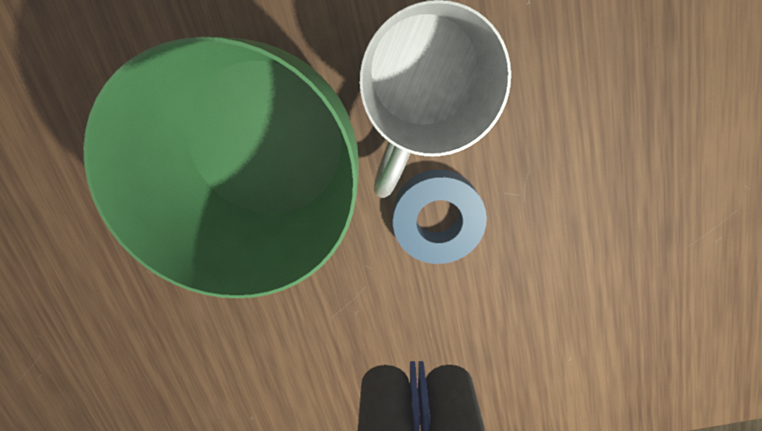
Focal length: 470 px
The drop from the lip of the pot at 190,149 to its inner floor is 9 centimetres.
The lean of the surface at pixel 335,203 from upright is 12°.
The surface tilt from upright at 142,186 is 6°.
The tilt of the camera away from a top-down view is 21°.
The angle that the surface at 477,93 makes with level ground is 87°.
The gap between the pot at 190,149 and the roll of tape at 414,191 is 4 centimetres.
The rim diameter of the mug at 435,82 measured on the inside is 7 centimetres.
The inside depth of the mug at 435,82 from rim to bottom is 7 centimetres.
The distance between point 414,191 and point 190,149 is 15 centimetres.
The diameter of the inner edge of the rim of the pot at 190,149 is 13 centimetres.
